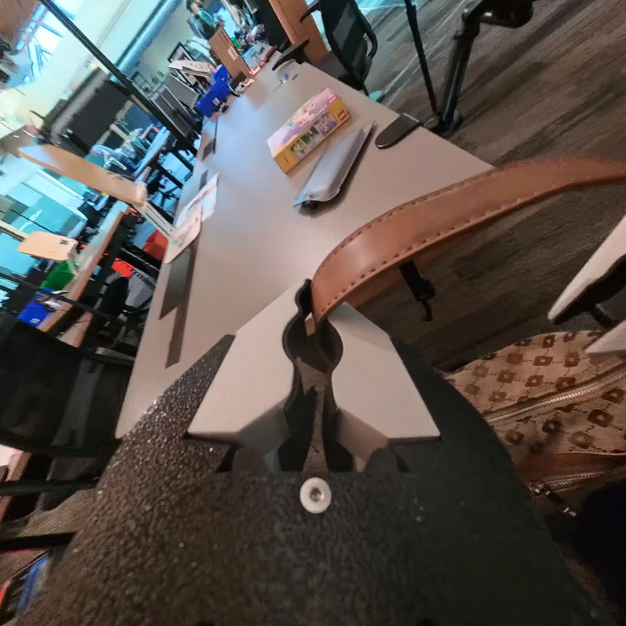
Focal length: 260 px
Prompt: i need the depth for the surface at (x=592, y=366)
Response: Depth: 0.8 ft.

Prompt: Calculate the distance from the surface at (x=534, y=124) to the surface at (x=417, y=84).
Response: Best guess: 3.7 ft.

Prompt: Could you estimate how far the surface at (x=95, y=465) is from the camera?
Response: Maybe 3.3 ft.

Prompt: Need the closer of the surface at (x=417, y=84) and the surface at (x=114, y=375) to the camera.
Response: The surface at (x=114, y=375) is closer.

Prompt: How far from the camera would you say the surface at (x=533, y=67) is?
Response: I'd estimate 4.7 ft.

